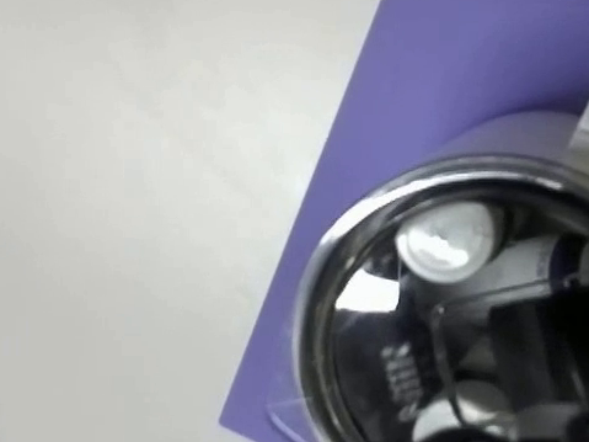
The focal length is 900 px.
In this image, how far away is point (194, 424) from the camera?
32.4cm

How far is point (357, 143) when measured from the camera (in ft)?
0.917

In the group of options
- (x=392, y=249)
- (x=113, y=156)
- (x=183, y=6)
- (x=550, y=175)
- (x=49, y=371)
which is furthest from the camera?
(x=49, y=371)

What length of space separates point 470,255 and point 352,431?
0.046 m

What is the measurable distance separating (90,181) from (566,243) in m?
0.187

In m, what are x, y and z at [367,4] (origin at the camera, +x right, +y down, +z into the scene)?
(0.022, -0.063, 0.271)

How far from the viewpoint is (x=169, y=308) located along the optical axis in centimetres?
31.7

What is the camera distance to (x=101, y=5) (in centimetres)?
30.2

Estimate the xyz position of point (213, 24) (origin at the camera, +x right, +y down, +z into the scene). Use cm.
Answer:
(-2.4, -6.0, 29.0)

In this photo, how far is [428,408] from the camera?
19.0 centimetres

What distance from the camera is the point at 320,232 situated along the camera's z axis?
0.952ft

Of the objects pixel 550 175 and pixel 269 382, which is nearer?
pixel 550 175

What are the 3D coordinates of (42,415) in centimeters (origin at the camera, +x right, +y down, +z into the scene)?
(-9.1, 7.2, 34.6)

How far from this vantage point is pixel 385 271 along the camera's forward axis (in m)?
0.187

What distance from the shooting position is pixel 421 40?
0.266 m

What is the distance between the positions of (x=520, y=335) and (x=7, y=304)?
0.720 ft

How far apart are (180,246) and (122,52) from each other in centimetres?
6.4

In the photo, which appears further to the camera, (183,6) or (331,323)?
(183,6)

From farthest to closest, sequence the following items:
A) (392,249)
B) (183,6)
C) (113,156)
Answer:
(113,156), (183,6), (392,249)

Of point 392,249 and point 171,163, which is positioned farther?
point 171,163

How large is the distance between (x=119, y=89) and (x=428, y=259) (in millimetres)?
154

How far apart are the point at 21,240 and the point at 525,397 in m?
0.212

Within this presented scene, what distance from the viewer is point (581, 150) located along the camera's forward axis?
0.173 meters
